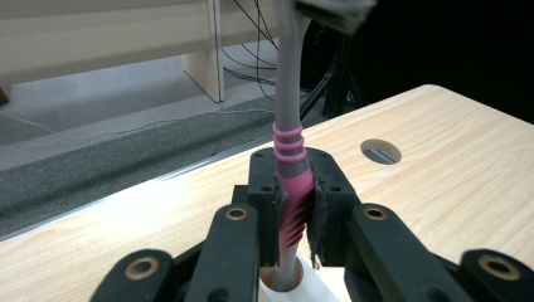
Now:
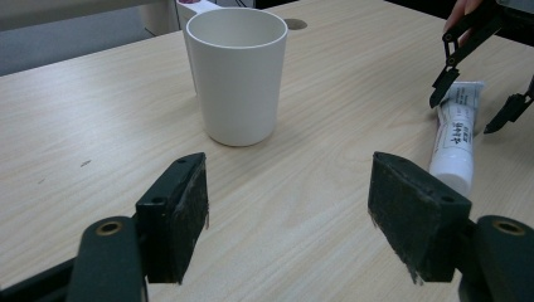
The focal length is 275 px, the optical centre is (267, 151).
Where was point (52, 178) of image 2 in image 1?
out of view
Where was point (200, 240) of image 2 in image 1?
out of view
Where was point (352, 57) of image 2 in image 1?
[488, 238]
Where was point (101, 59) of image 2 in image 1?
[119, 219]
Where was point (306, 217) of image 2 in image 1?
out of view
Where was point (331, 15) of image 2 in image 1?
[428, 135]
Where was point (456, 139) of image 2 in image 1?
out of view
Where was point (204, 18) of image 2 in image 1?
out of view
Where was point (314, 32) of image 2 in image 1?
[414, 171]
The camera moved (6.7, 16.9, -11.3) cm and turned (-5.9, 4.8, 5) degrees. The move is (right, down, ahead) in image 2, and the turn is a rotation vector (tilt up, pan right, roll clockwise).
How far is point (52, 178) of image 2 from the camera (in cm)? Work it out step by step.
In image 1: out of view, so can't triangulate
Depth: about 21.7 cm
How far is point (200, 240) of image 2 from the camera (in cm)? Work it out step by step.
In image 1: out of view, so can't triangulate
Depth: about 18.6 cm
